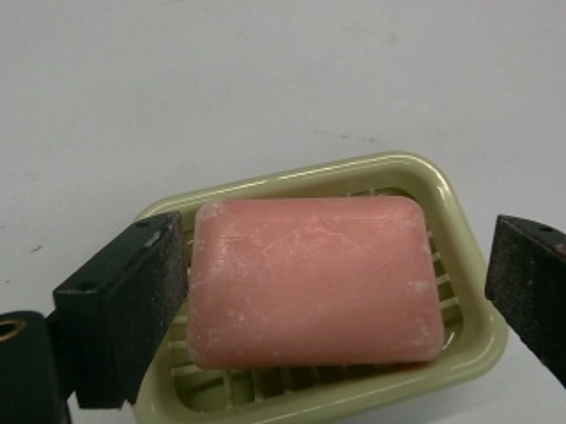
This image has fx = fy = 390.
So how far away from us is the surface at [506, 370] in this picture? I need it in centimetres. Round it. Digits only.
14
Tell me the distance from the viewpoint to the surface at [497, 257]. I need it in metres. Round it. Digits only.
0.09
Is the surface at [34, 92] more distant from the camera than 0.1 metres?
yes
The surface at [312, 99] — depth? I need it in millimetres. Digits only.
198
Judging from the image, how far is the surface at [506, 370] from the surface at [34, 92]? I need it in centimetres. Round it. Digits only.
26
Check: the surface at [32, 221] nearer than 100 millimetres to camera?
no
